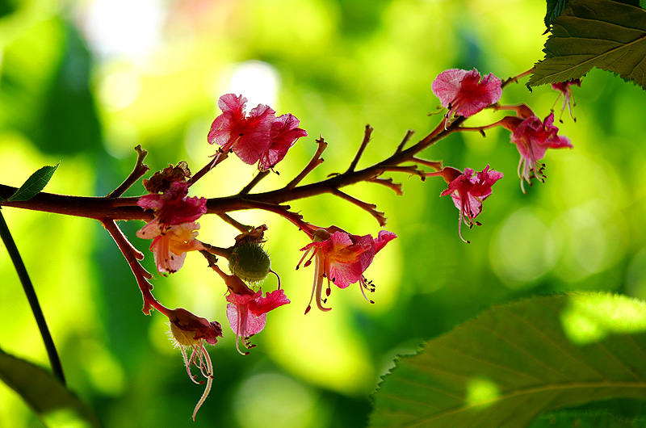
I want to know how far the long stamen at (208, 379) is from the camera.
Looking through the camera, the long stamen at (208, 379) is about 0.247 m away.
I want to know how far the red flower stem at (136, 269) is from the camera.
Looking through the camera, the red flower stem at (136, 269) is about 0.241 m away.
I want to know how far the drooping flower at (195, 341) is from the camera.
Looking through the camera, the drooping flower at (195, 341) is about 0.243 m away.
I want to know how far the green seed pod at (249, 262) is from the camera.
Looking through the camera, the green seed pod at (249, 262) is about 0.240 m away.
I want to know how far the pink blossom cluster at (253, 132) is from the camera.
Looking through the camera, the pink blossom cluster at (253, 132) is about 0.250 m away.
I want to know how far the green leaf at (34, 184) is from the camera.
Looking through the camera, the green leaf at (34, 184) is about 0.219 m away.
